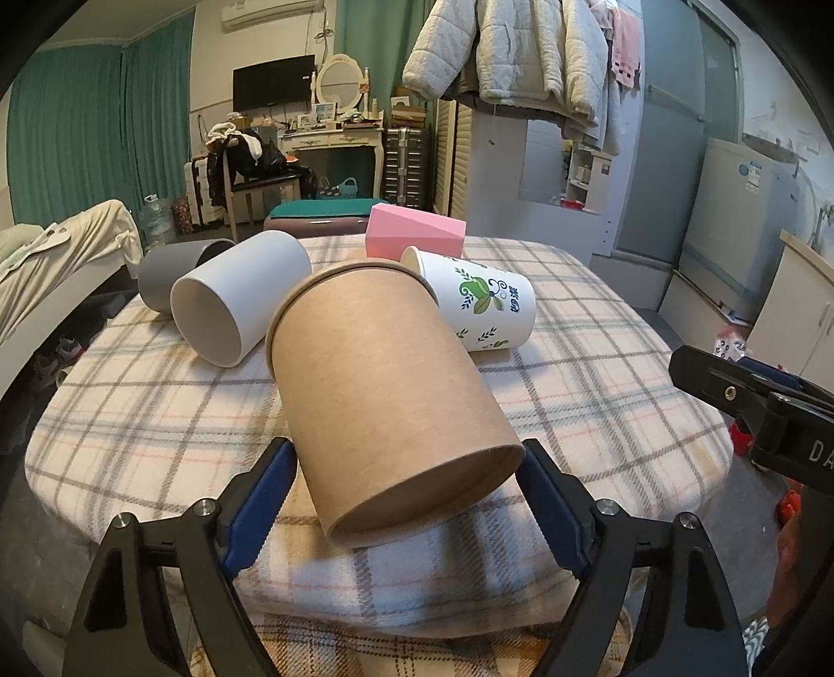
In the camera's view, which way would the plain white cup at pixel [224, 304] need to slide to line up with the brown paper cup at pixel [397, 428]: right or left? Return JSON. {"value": "right"}
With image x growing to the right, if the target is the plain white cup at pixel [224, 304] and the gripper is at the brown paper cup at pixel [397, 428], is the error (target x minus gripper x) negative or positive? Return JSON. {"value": "negative"}
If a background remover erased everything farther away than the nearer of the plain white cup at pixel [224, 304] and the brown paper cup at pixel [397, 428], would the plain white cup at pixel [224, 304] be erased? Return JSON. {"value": "yes"}
